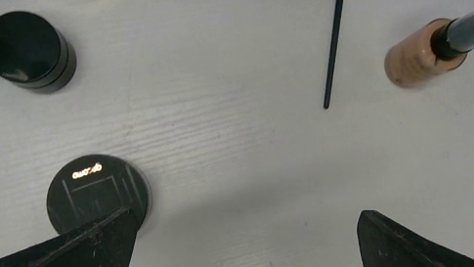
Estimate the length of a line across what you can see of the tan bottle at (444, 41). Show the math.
True span ≈ 3.4 cm
Endpoints: (434, 20), (457, 66)
Apparent span = sqrt((457 - 434)^2 + (66 - 20)^2) = 51 px
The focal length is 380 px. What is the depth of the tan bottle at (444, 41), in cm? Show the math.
Depth = focal length * true span / apparent span = 380 * 3.4 / 51 = 25.3 cm
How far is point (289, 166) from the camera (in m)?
0.287
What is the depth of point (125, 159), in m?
0.268
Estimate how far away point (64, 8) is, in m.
0.262
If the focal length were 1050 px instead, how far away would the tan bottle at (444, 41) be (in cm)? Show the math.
Depth = focal length * true span / apparent span = 1050 * 3.4 / 51 = 70.0 cm
